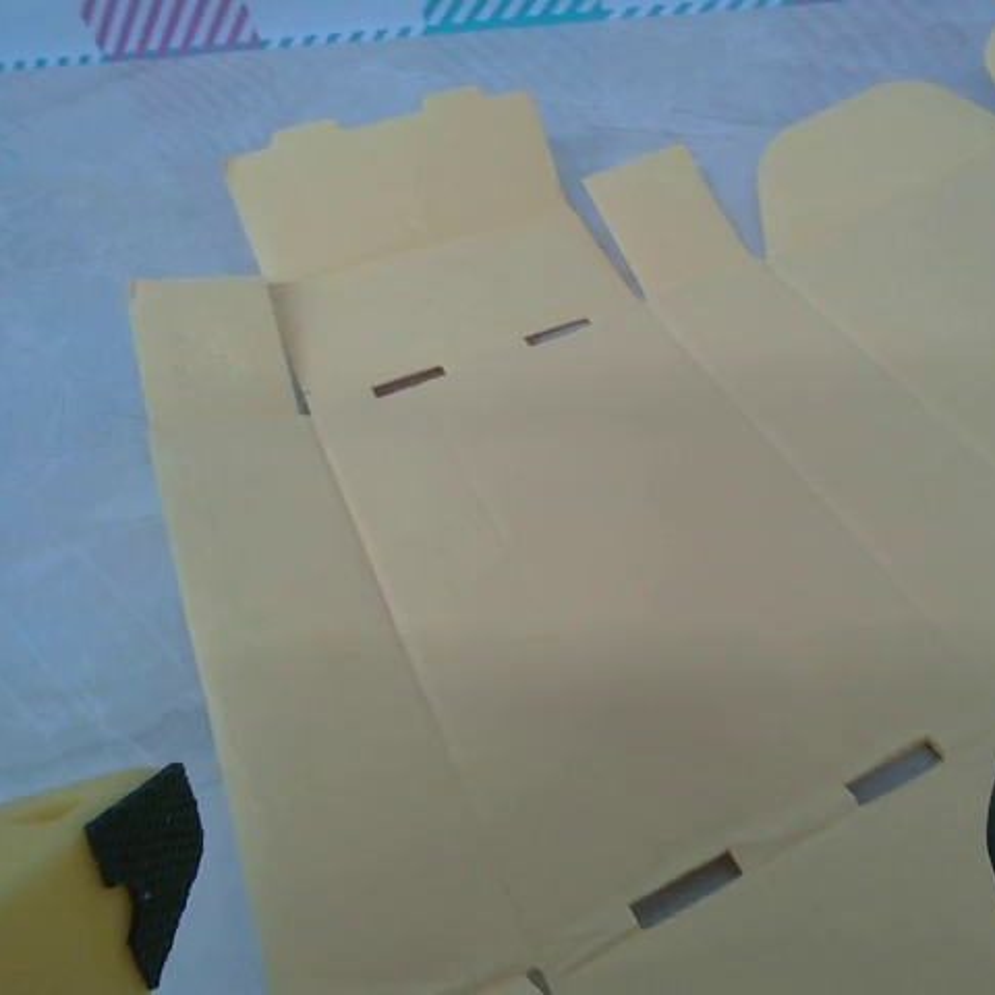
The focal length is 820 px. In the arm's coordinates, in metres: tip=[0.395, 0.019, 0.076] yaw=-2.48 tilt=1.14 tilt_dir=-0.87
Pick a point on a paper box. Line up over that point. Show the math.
Paper box: at (637, 542)
Where the gripper would land: (627, 928)
Offset right in the picture ≈ 0.005 m
Offset up in the picture ≈ 0.081 m
Picture right, in the arm's axes = (cos(yaw), sin(yaw)) = (cos(-2.48), sin(-2.48)) = (-0.789, -0.614)
Picture up, in the arm's axes = (-sin(yaw), cos(yaw)) = (0.614, -0.789)
Move = offset right × picture right + offset up × picture up = 0.005 × (-0.789, -0.614) + 0.081 × (0.614, -0.789) = (0.046, -0.067) m
New position = tip + move = (0.395, 0.019) + (0.046, -0.067) = (0.441, -0.048) m
Length of the move = √(0.046² + (-0.067)²) = 0.081 m
Lined up already (within 0.02 m)? 0.081 ≥ 0.02, so no
